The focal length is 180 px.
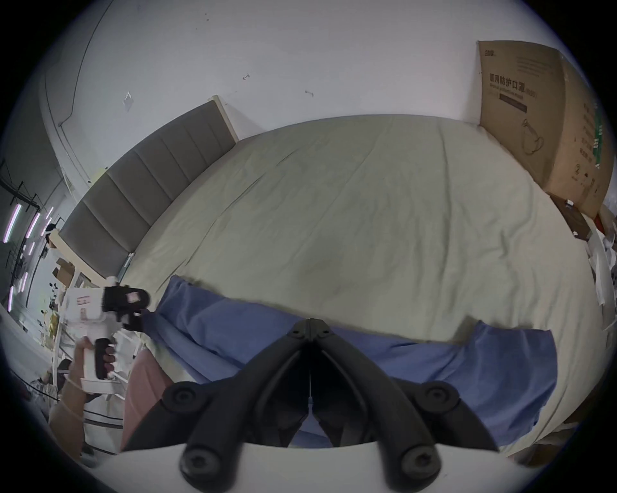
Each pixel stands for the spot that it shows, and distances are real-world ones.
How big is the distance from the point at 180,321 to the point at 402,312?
0.347 metres

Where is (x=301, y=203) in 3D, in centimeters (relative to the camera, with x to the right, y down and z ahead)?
(-1.4, -9.1, 37.7)

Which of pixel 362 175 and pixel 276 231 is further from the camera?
pixel 362 175

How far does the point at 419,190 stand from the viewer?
0.313m

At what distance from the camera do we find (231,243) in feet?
1.185

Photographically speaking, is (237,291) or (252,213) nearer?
(237,291)

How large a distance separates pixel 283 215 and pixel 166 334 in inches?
12.81

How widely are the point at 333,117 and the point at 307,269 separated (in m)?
0.901

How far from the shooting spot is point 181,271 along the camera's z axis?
355mm

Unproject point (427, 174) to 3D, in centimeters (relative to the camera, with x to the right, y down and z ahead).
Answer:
(27.3, -16.7, 34.0)

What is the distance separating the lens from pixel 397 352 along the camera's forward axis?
0.518ft

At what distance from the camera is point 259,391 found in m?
0.045

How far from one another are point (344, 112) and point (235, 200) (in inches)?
30.60

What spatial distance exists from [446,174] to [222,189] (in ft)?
2.153

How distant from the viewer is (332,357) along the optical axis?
6.6 cm

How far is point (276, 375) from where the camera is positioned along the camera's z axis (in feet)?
0.180

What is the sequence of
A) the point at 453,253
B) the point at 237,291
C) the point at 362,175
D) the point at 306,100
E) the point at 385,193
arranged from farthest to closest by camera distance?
the point at 306,100 > the point at 362,175 > the point at 385,193 > the point at 237,291 > the point at 453,253

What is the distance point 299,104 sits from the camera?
0.816 meters

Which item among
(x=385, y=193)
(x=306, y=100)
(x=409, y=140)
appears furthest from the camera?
(x=306, y=100)

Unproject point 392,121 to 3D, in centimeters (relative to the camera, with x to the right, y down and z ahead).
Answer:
(35.8, -53.3, 60.5)

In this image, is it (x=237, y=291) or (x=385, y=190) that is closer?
(x=237, y=291)

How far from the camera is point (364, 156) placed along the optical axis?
44.6cm

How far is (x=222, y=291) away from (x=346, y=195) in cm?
29.8
